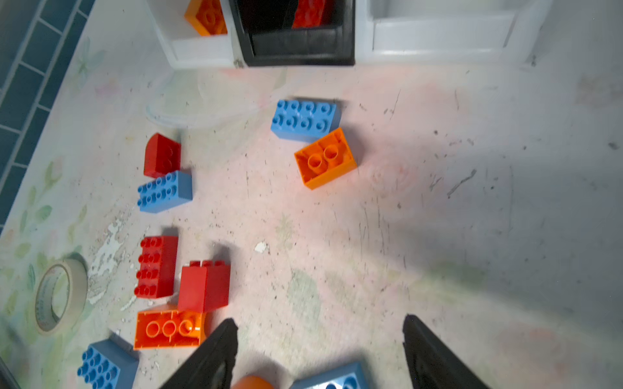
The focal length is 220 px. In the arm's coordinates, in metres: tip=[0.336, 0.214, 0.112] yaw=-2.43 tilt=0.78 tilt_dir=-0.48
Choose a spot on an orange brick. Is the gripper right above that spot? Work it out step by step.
Orange brick: pixel (325, 161)
Where the gripper would land: (355, 294)
Error right in the picture ≈ -0.019 m
Error up in the picture ≈ 0.109 m
Picture right, in the arm's axes = (cos(yaw), sin(yaw)) = (cos(-2.43), sin(-2.43)) = (-0.757, -0.653)
Picture up, in the arm's axes = (-sin(yaw), cos(yaw)) = (0.653, -0.757)
Move = error right * picture right + error up * picture up = -0.019 * (-0.757, -0.653) + 0.109 * (0.653, -0.757) = (0.086, -0.070) m
New position = tip + move = (0.336, 0.214) + (0.086, -0.070) = (0.422, 0.144) m
Length of the move = sqrt(0.086^2 + (-0.070)^2) = 0.111 m
Lined up (within 0.02 m)? 0.111 >= 0.02, so no
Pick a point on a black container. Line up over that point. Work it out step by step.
Black container: pixel (273, 45)
Where the gripper would land: (355, 294)
Error right in the picture ≈ -0.064 m
Error up in the picture ≈ 0.220 m
Picture right, in the arm's axes = (cos(yaw), sin(yaw)) = (cos(-2.43), sin(-2.43)) = (-0.757, -0.653)
Picture up, in the arm's axes = (-sin(yaw), cos(yaw)) = (0.653, -0.757)
Move = error right * picture right + error up * picture up = -0.064 * (-0.757, -0.653) + 0.220 * (0.653, -0.757) = (0.192, -0.125) m
New position = tip + move = (0.336, 0.214) + (0.192, -0.125) = (0.528, 0.089) m
Length of the move = sqrt(0.192^2 + (-0.125)^2) = 0.229 m
Lined up before moving (within 0.02 m)? 0.229 >= 0.02, so no
